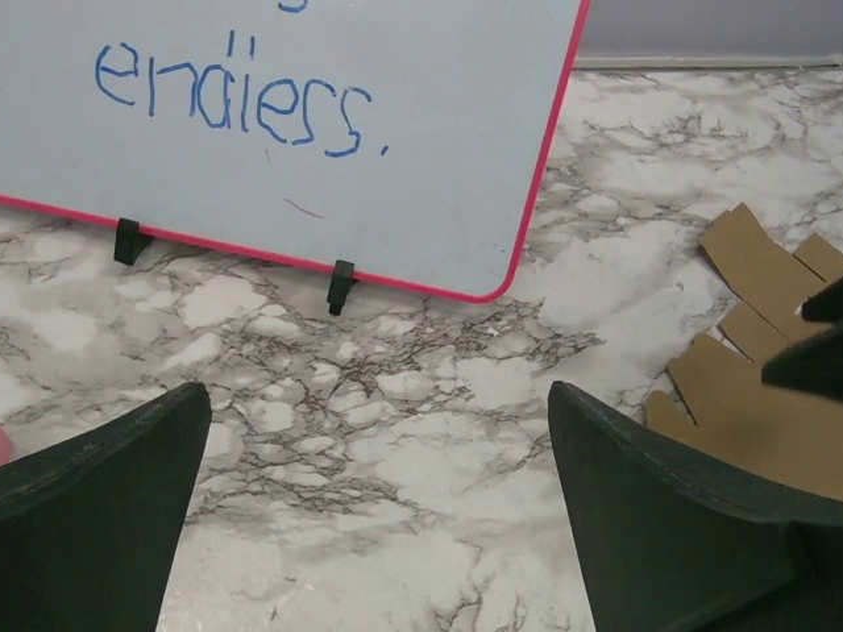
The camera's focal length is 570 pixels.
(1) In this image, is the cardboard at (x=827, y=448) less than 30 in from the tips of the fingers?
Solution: yes
